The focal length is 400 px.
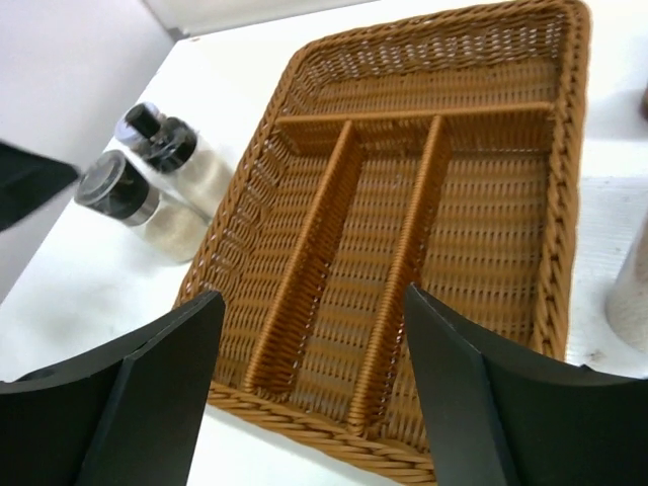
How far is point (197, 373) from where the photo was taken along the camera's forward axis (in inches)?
4.70

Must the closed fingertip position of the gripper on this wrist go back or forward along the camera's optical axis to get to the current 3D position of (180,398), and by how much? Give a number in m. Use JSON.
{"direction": "back", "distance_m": 0.043}

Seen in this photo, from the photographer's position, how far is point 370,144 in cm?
39.0

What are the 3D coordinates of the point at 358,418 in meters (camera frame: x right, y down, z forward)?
(0.020, 0.104, 0.238)

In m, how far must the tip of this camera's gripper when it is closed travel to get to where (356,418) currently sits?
0.125

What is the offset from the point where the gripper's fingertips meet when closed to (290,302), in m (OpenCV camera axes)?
(-0.023, 0.025, 0.166)

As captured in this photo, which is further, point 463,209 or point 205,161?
point 205,161

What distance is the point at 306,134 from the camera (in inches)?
16.22

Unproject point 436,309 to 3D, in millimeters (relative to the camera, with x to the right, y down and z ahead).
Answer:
(32, 18, 115)

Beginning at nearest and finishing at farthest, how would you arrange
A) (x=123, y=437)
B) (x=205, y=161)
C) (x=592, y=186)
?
(x=123, y=437) < (x=592, y=186) < (x=205, y=161)

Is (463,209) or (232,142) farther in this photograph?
(232,142)

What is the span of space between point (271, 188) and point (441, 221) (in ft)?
0.610

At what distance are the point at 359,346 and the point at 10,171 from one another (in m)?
0.281

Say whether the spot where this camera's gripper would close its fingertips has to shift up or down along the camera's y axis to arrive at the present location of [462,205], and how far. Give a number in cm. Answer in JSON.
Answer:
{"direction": "up", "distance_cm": 5.5}

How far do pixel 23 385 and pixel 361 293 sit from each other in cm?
28.8

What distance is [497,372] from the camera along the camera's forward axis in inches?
2.79

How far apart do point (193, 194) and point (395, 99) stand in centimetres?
24.1

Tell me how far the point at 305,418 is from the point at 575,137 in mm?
261

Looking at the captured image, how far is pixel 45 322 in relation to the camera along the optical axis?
518 millimetres

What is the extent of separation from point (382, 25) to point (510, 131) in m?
0.193

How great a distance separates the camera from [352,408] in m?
0.240

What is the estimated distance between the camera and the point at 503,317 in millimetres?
284

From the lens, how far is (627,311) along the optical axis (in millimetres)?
228

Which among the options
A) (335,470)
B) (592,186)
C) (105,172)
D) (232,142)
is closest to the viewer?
(335,470)

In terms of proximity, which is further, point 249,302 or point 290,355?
point 249,302

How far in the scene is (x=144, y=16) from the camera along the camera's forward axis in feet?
2.558

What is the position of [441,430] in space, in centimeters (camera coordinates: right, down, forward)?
(3.0, 4.8, 10.3)
